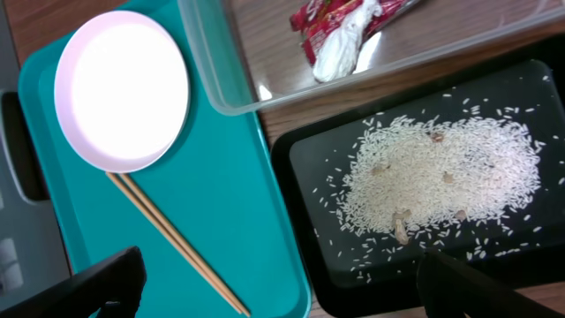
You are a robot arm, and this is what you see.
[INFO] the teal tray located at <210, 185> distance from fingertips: 0.256 m.
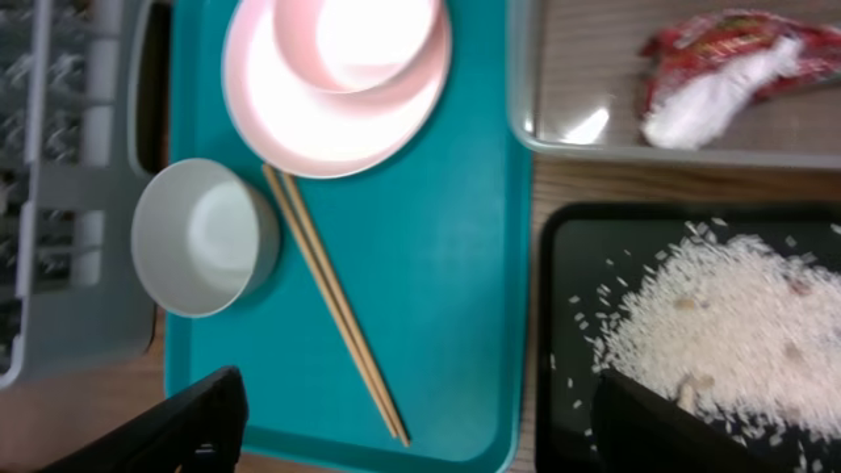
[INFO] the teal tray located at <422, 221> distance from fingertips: 0.233 m.
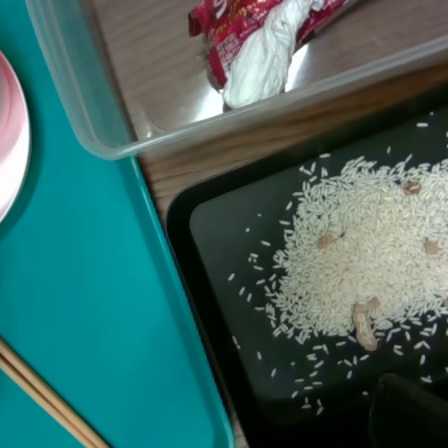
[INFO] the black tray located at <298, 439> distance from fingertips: 0.239 m.
